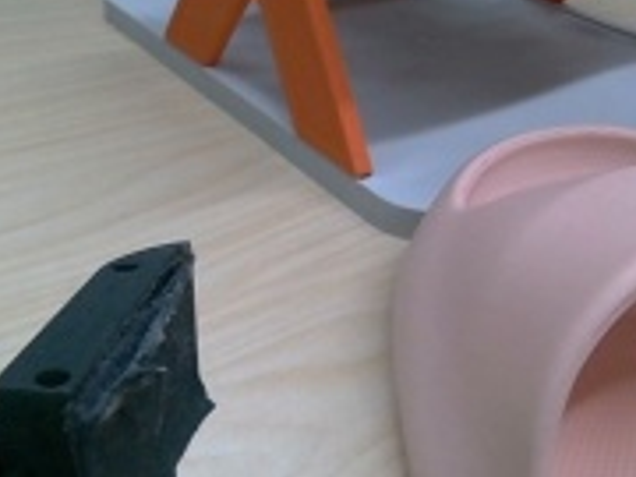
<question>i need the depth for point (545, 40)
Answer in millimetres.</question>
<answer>Approx. 402 millimetres</answer>
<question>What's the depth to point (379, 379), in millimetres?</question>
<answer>Approx. 202 millimetres</answer>
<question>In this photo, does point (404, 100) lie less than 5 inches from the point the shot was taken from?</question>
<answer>No</answer>
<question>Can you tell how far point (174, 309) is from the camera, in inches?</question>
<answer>Approx. 3.6 inches</answer>
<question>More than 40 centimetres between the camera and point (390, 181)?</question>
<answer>No</answer>
